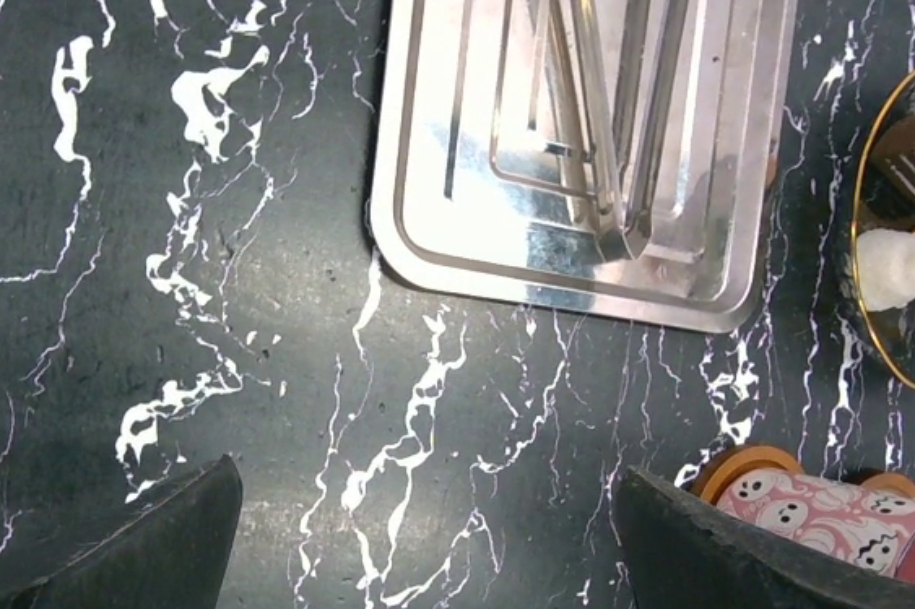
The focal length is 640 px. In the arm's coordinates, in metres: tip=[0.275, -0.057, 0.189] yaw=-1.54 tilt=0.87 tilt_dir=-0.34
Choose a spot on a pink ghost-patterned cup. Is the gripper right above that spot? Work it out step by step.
Pink ghost-patterned cup: pixel (889, 535)
Going straight down, the gripper lands at: (289, 407)
Offset right in the image ≈ 0.262 m
Offset up in the image ≈ -0.060 m
Image right, in the arm's axes = (cos(yaw), sin(yaw)) = (cos(-1.54), sin(-1.54)) = (0.031, -1.000)
Image up, in the arm's axes = (-sin(yaw), cos(yaw)) = (1.000, 0.031)
Move = offset right × image right + offset up × image up = 0.262 × (0.031, -1.000) + (-0.060) × (1.000, 0.031) = (-0.052, -0.264) m
Goal = tip + move = (0.275, -0.057) + (-0.052, -0.264) = (0.223, -0.321) m
Length of the move = √((-0.052)² + (-0.264)²) = 0.269 m
Lined up (within 0.02 m)? 0.269 ≥ 0.02, so no
